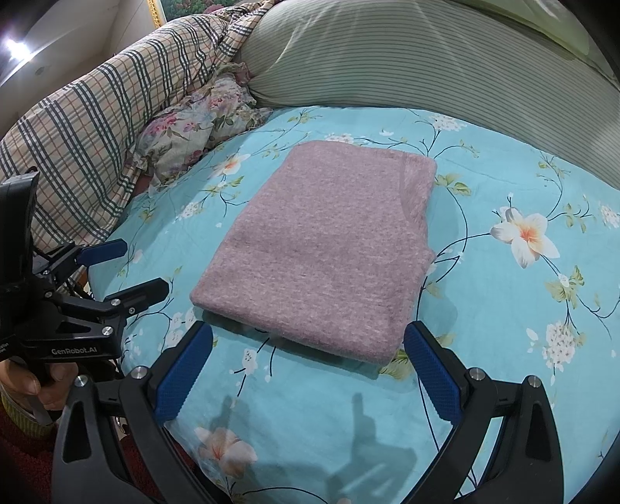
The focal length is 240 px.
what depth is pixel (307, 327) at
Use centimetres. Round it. Somewhere near 19 centimetres.
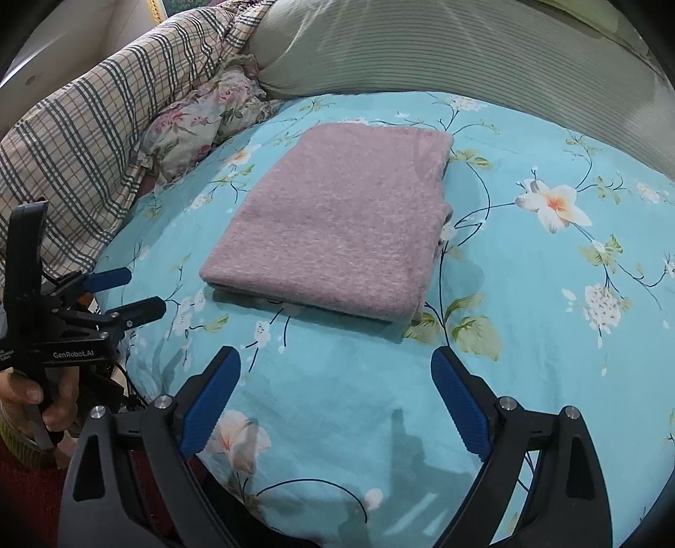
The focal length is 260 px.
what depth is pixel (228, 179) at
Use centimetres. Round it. Somewhere near 43 centimetres.
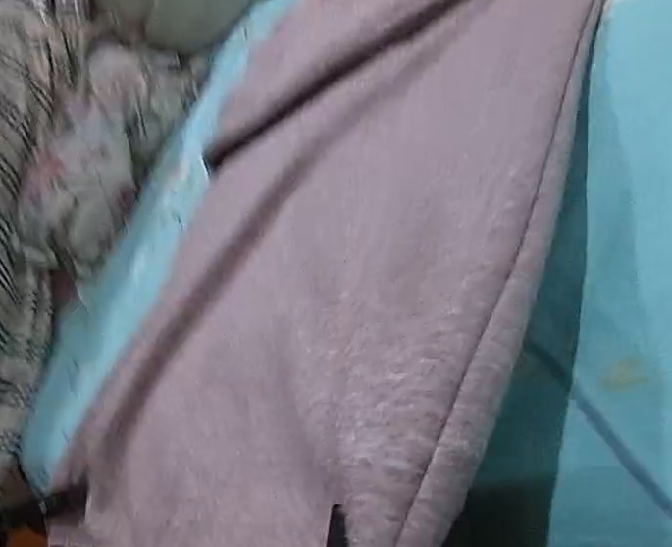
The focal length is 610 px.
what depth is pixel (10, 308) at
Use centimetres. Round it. Somewhere near 81 centimetres.
